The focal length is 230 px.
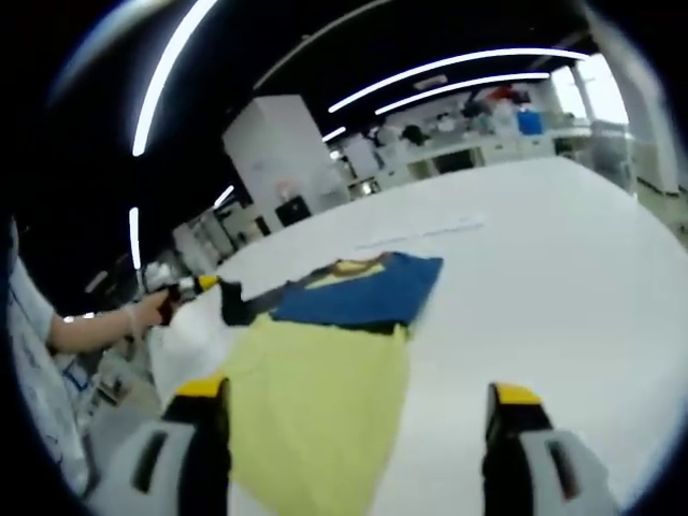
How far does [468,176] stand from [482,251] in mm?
575

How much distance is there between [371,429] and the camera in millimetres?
165

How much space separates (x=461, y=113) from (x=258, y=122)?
496.2cm

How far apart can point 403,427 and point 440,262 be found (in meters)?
0.25

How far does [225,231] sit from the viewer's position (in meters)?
5.61

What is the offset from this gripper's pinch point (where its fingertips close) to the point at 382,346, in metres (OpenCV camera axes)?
(0.020, 0.024, 0.120)

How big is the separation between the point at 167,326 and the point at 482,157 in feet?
8.18

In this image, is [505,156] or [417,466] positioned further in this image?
[505,156]

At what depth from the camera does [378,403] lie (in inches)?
7.29

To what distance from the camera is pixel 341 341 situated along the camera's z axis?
0.937 feet

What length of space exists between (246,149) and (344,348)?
11.015 feet

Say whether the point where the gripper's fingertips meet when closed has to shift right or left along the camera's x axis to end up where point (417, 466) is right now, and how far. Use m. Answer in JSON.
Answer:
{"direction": "right", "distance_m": 0.037}

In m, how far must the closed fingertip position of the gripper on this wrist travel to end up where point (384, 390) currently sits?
0.09

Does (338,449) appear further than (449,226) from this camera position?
No

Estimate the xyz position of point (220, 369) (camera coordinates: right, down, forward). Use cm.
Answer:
(-25.1, 17.4, 34.6)

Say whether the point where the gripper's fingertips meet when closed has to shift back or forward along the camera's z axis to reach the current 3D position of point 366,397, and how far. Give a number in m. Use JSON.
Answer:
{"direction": "forward", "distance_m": 0.070}

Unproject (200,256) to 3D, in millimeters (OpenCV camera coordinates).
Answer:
(-4112, -553, 5003)

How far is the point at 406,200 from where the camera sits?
2.446 ft

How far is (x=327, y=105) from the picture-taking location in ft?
12.62

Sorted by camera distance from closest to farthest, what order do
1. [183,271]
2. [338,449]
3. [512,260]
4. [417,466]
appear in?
1. [417,466]
2. [338,449]
3. [512,260]
4. [183,271]

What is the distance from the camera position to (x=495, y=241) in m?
0.32

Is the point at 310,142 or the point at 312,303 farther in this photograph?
the point at 310,142

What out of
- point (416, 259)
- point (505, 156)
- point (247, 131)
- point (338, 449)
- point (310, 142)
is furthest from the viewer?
point (310, 142)

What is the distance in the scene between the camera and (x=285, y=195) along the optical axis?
2721 mm

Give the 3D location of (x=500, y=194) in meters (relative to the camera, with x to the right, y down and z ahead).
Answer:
(0.381, -0.217, 0.470)

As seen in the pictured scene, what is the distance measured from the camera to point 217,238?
5435mm

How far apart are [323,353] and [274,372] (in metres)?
0.08
